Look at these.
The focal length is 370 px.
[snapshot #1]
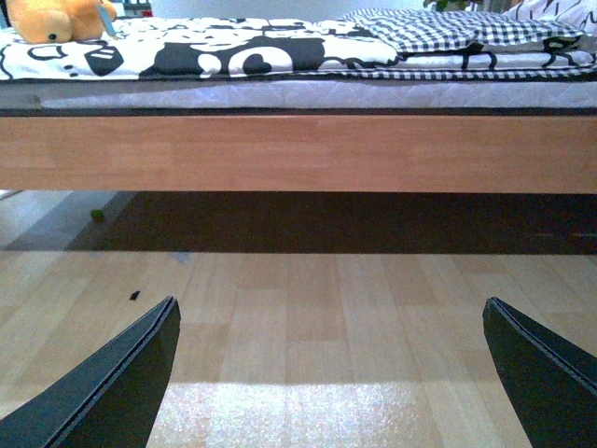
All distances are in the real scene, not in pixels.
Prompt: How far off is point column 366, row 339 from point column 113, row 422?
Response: 76.8 cm.

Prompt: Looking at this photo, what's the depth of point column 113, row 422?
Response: 7.1 cm.

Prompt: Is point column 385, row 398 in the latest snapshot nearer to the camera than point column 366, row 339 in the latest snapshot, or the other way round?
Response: Point column 385, row 398 in the latest snapshot.

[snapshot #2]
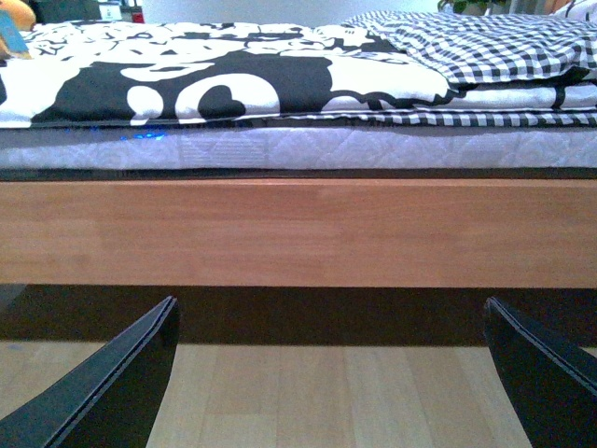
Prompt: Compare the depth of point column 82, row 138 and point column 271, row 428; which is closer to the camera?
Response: Point column 82, row 138.

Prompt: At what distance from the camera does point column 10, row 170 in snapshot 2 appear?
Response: 45.7 cm.

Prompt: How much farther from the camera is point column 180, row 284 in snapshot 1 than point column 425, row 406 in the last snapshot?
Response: 32.5 cm.

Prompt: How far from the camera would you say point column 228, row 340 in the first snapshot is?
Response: 79.0 cm.

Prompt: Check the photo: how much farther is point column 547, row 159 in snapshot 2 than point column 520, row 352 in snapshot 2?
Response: 37.8 cm.

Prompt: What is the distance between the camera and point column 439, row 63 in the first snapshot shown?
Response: 74.7 cm.

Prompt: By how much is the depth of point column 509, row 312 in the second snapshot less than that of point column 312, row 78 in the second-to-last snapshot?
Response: 65.7 cm.

